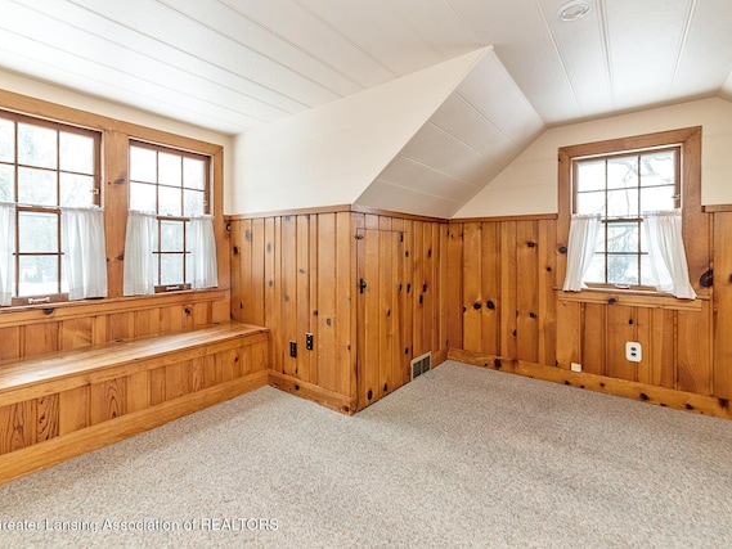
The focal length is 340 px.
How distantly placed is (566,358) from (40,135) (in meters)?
4.43

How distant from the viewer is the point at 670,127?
8.74ft

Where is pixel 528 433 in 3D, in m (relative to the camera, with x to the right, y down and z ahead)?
(1.05, 1.04, 2.26)

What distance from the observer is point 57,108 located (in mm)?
2312

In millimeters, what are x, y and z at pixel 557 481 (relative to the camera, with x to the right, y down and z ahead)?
(985, 1066, 1787)

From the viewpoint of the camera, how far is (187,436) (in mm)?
2186

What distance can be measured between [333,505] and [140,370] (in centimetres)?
156

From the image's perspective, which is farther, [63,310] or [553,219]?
[553,219]

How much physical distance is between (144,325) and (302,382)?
136 centimetres

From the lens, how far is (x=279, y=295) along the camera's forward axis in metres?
3.00

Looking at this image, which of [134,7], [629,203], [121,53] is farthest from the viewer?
[629,203]

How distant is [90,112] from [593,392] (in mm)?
4493

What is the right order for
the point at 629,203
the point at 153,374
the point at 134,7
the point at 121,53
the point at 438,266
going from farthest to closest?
the point at 438,266
the point at 629,203
the point at 153,374
the point at 121,53
the point at 134,7

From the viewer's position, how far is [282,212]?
2944 millimetres

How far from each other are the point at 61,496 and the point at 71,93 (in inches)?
99.2

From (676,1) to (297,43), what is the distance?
177cm

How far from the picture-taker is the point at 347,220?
2.51 m

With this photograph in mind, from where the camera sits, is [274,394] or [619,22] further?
[274,394]

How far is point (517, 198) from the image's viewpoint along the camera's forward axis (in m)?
3.36

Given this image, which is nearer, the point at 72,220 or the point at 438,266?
the point at 72,220

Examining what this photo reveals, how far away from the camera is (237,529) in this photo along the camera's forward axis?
147 centimetres

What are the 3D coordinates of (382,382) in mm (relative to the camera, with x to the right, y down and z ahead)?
(136, 883, 2818)

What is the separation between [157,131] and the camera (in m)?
2.82
